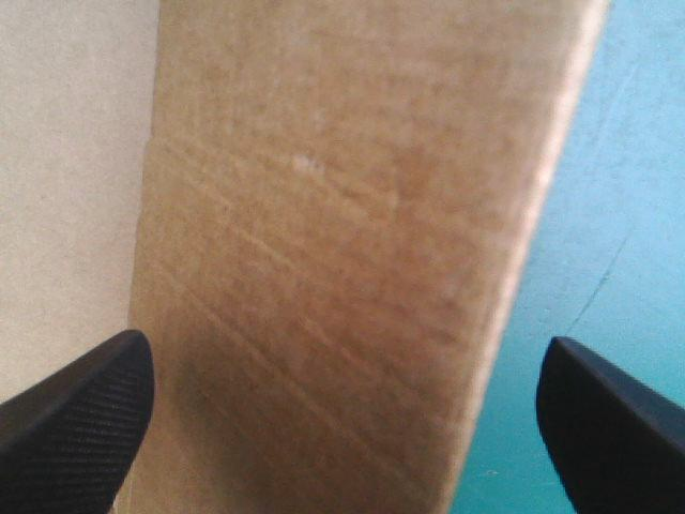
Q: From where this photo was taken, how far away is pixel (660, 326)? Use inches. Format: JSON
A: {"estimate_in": 7.0}
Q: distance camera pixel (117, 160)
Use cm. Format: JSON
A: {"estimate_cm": 17.3}
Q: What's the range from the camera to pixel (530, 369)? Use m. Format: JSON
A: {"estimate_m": 0.184}
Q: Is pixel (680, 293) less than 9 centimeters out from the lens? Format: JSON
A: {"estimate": false}
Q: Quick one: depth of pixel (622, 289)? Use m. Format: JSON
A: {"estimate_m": 0.174}
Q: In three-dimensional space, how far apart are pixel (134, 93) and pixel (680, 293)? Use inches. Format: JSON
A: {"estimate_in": 7.3}
